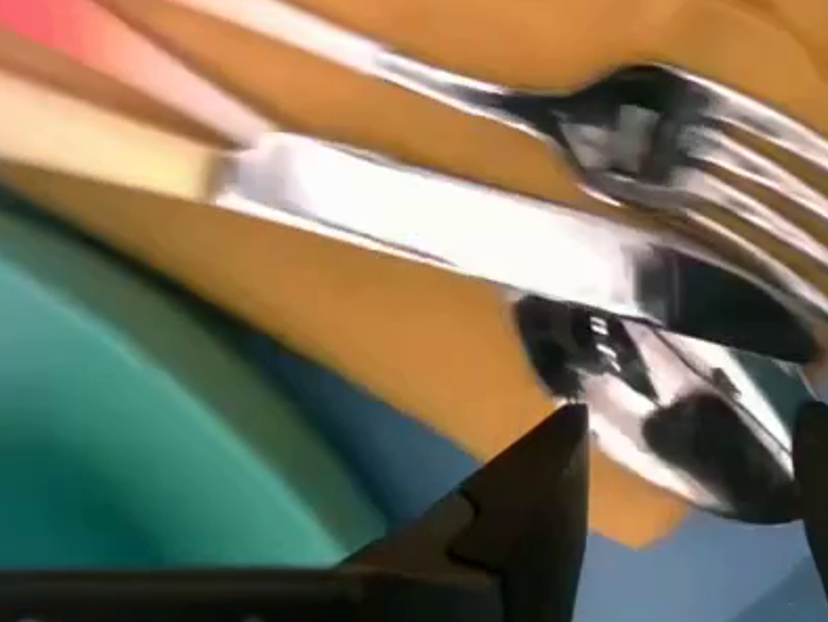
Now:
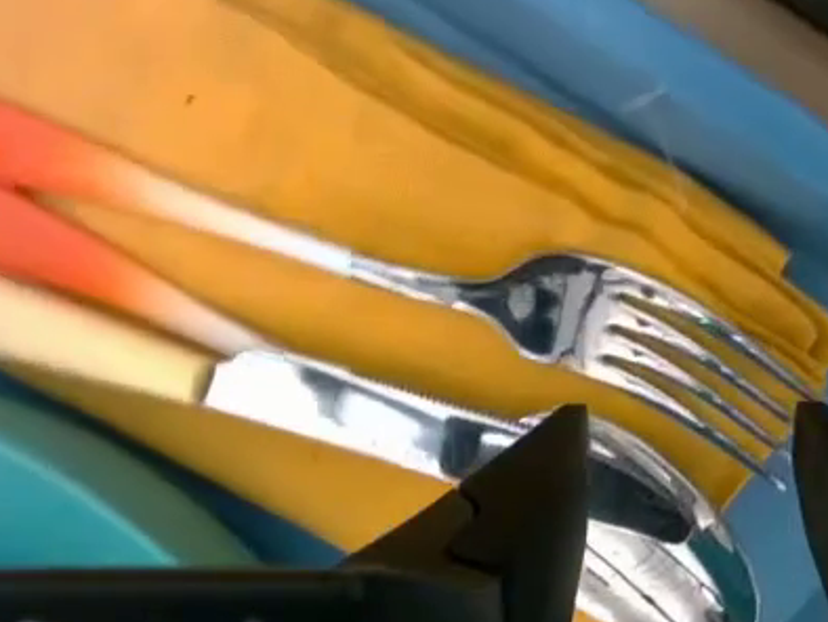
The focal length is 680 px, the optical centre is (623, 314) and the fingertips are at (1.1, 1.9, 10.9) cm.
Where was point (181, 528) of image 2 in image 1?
[200, 364]
